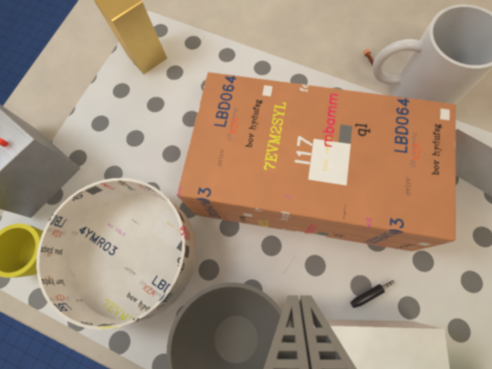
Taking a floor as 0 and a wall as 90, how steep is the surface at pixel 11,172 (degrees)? 90°
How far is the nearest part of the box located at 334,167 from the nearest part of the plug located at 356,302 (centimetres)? 3.2 cm
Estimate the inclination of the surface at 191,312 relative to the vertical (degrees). 19°
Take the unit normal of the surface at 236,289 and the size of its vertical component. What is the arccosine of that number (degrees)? 72°
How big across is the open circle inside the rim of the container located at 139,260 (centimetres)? 12.8 cm
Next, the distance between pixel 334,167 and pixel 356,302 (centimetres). 13.6 cm
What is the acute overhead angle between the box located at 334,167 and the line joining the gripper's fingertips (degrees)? 9°
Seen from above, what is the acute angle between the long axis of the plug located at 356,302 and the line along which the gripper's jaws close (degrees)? 28°
